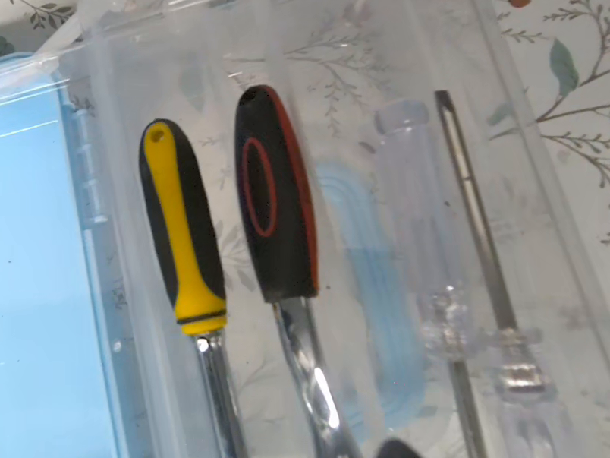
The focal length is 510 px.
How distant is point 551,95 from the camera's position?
1.034ft

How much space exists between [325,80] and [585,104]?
0.408 ft

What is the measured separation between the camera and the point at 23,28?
0.279m

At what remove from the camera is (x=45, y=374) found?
10.24 inches

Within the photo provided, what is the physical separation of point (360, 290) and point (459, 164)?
0.123 meters

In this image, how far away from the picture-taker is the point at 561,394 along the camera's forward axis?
0.576ft

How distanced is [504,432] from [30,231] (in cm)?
22.9

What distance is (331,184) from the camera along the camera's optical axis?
295 millimetres

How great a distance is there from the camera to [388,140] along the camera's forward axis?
0.177 meters

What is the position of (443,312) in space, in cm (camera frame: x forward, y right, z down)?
(17.7, 3.6, 2.2)

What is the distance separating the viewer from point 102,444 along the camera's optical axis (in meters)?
0.261

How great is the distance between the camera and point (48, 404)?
0.259 metres

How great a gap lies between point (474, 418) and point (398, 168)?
7.0 cm

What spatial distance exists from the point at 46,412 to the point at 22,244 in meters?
0.088

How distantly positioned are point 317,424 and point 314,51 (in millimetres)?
202

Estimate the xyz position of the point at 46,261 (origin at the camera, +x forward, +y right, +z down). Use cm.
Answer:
(26.6, -14.5, 1.9)

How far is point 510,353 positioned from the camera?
0.177m

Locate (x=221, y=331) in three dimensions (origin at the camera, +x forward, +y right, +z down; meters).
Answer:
(0.164, -0.027, 0.030)

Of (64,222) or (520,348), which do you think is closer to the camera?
(520,348)
